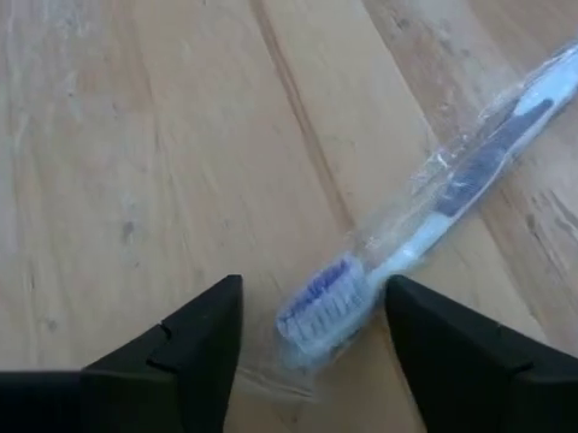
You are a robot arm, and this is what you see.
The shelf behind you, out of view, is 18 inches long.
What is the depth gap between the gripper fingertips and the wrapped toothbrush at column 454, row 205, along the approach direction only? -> 1.2 cm.
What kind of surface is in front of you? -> It is a light brown wooden surface with visible grain.
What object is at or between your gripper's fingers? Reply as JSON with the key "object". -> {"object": "toothbrush in clear plastic wrap"}
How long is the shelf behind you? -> The shelf behind me is 18 inches long.
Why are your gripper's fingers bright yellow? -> They're black, not yellow.
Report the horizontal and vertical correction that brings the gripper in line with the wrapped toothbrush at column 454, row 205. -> 4.2 cm to the right, 2.1 cm up.
